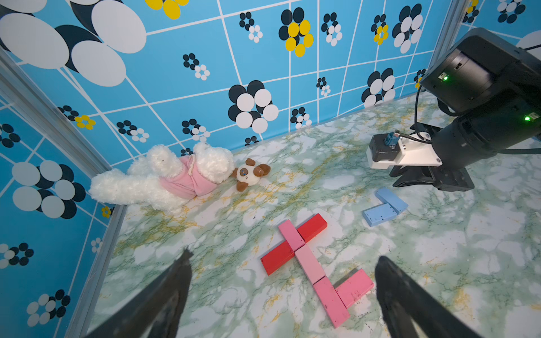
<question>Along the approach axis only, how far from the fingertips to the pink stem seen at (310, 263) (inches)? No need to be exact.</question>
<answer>7 inches</answer>
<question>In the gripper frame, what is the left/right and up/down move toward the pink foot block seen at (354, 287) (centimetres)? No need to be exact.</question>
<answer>Right 13 centimetres, down 24 centimetres</answer>
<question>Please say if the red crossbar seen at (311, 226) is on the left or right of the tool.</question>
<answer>Right</answer>
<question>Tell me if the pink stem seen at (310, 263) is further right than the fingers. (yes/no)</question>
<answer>Yes</answer>
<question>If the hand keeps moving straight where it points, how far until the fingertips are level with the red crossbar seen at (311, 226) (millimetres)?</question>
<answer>239 millimetres</answer>
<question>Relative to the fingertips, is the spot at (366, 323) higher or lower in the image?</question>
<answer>Lower</answer>
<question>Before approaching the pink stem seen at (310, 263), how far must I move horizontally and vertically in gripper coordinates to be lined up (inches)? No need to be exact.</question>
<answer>Right 2 inches, down 9 inches</answer>
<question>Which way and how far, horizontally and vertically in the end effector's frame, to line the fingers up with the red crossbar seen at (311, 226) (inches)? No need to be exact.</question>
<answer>Right 3 inches, down 9 inches</answer>
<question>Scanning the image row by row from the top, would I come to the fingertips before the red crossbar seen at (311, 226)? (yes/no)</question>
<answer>No</answer>
